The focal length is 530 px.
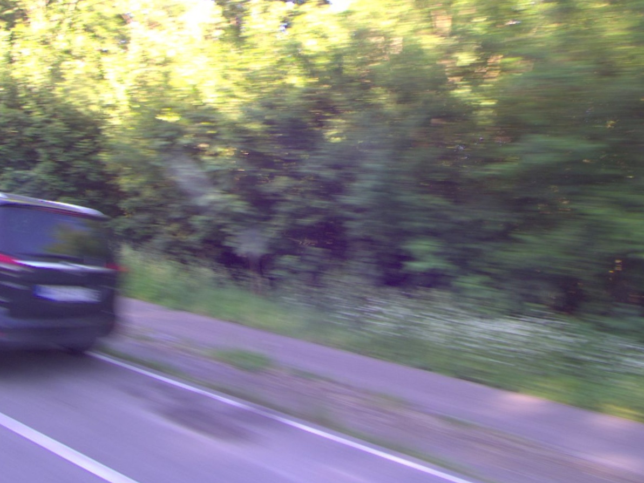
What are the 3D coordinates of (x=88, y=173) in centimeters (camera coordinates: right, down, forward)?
(-722, -202, 1643)

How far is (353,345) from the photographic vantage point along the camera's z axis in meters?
9.05

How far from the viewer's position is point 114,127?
16.7 metres

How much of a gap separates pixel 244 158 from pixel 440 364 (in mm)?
6373

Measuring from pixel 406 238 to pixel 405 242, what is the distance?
11.0 inches

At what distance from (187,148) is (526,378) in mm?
9369

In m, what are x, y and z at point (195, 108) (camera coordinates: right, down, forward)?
(-3.06, -3.09, 12.86)

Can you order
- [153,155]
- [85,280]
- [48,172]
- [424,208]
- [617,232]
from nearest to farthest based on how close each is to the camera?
1. [85,280]
2. [617,232]
3. [424,208]
4. [153,155]
5. [48,172]

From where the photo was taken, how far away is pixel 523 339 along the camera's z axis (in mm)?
8249

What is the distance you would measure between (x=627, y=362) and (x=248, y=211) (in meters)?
8.68

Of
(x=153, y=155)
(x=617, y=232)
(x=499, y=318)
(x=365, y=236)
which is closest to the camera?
(x=617, y=232)

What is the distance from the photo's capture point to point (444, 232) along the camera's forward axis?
388 inches

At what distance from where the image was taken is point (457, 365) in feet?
27.2

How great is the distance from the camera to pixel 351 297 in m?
11.0

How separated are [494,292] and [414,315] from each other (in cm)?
151

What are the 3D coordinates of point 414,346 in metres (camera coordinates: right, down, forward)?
(1.55, 1.70, 8.96)

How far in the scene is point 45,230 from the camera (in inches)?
192

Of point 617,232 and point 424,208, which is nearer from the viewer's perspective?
point 617,232

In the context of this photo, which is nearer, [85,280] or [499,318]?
[85,280]

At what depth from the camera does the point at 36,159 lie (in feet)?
56.0

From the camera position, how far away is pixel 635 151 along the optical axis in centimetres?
901

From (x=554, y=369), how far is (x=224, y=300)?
262 inches
